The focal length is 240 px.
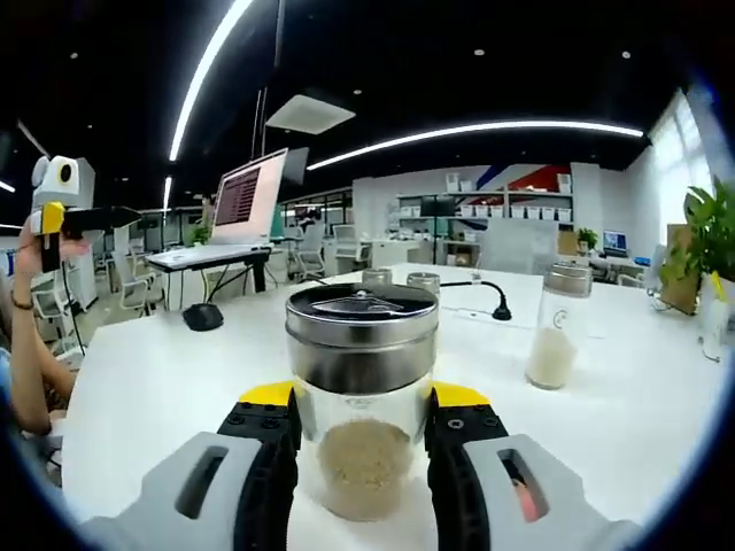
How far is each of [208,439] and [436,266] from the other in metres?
1.038

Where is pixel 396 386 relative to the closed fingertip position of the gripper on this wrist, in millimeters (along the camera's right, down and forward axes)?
(-2, -21, -59)

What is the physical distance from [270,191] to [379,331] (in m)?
0.569

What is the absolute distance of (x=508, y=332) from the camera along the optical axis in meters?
0.319

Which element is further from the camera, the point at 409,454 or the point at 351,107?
the point at 351,107

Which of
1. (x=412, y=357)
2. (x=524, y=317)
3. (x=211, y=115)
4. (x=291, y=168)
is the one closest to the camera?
(x=412, y=357)

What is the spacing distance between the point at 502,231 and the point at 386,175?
4.484 metres

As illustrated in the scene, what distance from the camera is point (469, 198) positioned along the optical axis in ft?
15.622

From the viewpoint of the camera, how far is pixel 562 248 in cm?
201.4

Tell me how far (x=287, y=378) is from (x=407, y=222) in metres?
5.248

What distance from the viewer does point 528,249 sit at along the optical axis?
1096 millimetres

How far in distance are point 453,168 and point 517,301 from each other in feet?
17.476

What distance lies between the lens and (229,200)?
0.635 metres

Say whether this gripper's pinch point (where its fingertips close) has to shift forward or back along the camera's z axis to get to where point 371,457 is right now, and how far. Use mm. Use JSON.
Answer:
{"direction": "back", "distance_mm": 55}

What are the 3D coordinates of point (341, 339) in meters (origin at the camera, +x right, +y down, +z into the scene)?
(-0.007, 0.018, 0.066)

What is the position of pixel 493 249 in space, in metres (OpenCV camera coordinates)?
(0.746, -0.147, 1.268)

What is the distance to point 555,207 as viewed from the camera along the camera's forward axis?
3466 mm

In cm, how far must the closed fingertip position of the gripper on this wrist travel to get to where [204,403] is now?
17.7

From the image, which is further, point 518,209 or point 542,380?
point 518,209

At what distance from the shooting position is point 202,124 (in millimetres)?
2420

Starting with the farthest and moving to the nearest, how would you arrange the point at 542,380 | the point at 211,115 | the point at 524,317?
the point at 211,115 → the point at 524,317 → the point at 542,380

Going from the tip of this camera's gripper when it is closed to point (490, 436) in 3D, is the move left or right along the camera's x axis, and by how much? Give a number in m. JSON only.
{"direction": "right", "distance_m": 0.027}

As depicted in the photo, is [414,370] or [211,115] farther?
[211,115]

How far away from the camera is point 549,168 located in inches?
136.55

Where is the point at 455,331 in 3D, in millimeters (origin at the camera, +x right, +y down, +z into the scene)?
(137, 86, 344)

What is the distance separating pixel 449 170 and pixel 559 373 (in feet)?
18.350

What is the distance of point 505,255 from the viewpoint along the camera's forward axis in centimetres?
120.1
